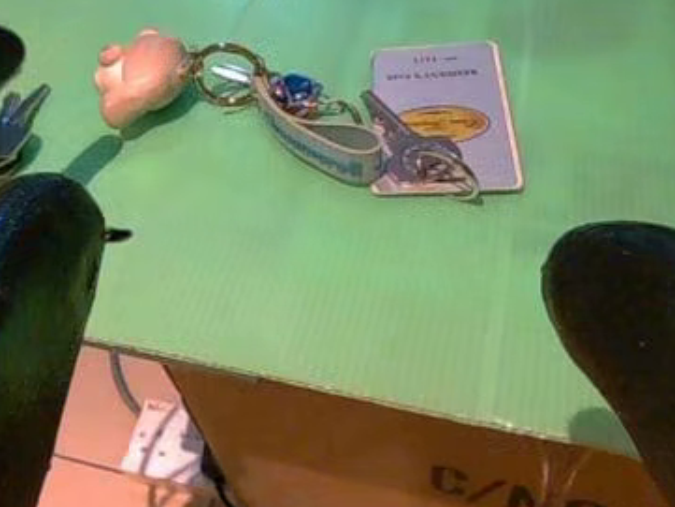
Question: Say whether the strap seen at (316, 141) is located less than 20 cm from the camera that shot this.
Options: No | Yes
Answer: No

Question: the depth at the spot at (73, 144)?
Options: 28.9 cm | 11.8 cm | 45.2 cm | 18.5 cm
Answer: 28.9 cm

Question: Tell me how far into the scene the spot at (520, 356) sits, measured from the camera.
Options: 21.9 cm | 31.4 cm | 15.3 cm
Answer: 21.9 cm

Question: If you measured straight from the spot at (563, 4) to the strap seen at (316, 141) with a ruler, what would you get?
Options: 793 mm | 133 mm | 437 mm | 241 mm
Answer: 133 mm

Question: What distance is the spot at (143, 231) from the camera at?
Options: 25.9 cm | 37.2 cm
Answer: 25.9 cm

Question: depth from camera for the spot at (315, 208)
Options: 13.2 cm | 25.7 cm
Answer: 25.7 cm

